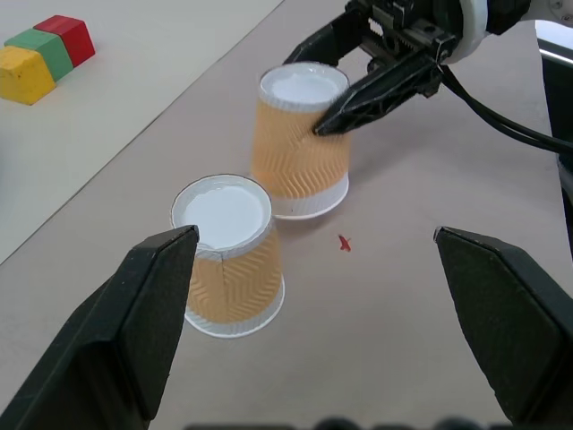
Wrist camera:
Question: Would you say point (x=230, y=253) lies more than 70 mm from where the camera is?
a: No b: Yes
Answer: b

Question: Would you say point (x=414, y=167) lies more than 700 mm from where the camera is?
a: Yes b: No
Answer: b

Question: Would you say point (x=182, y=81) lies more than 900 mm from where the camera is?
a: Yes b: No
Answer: b

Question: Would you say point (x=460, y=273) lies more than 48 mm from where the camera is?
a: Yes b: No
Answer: a

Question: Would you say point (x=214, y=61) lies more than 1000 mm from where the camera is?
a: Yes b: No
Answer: b

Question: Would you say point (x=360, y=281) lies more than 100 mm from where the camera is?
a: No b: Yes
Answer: b

